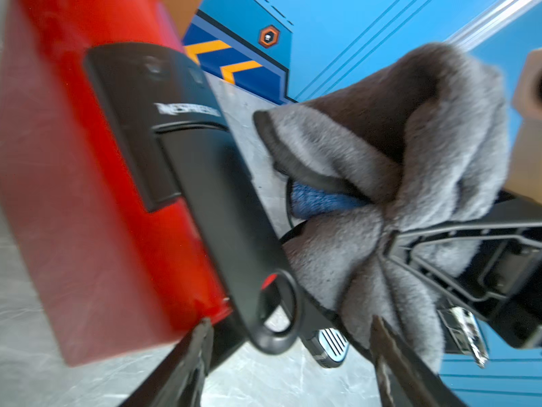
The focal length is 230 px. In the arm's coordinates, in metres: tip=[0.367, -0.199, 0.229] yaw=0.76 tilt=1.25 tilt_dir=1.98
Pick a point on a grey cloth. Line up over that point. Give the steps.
Grey cloth: pixel (368, 140)
Spot straight below the gripper: (130, 357)
Gap right in the image ≈ 0.012 m
Gap up in the image ≈ 0.082 m
Image right, in the arm's axes = (cos(yaw), sin(yaw)) = (cos(0.76), sin(0.76)) = (0.725, 0.689)
Image up, in the arm's axes = (-sin(yaw), cos(yaw)) = (-0.689, 0.725)
Move = gap right * image right + gap up * image up = 0.012 * (0.725, 0.689) + 0.082 * (-0.689, 0.725) = (-0.048, 0.068) m
Goal = tip + move = (0.367, -0.199) + (-0.048, 0.068) = (0.319, -0.131) m
Distance to move = sqrt((-0.048)^2 + 0.068^2) = 0.083 m
Lined up before the move (within 0.02 m)? 0.083 >= 0.02, so no
